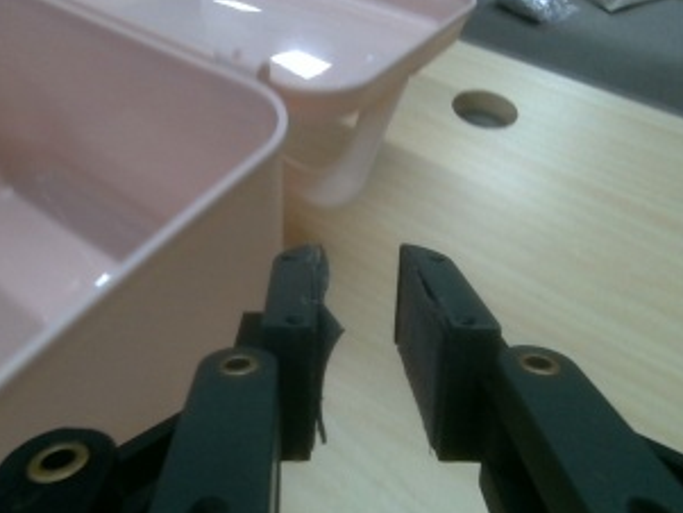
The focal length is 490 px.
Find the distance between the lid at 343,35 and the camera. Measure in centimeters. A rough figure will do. approx. 27 cm
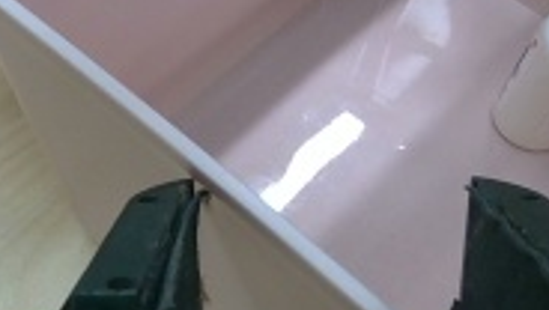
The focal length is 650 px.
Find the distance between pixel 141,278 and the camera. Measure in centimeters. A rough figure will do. approx. 7 cm
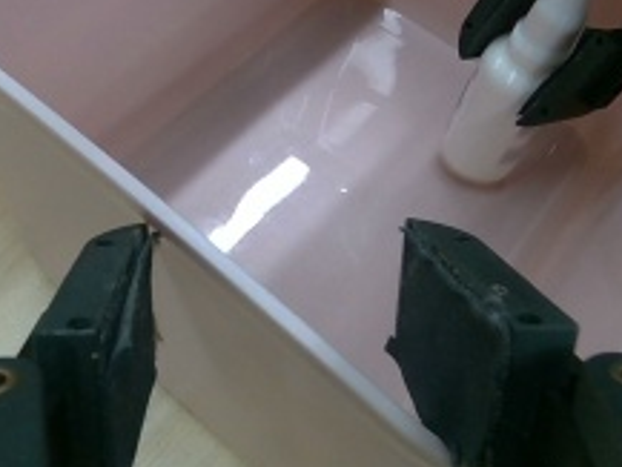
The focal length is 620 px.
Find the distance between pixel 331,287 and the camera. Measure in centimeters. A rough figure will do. approx. 23 cm
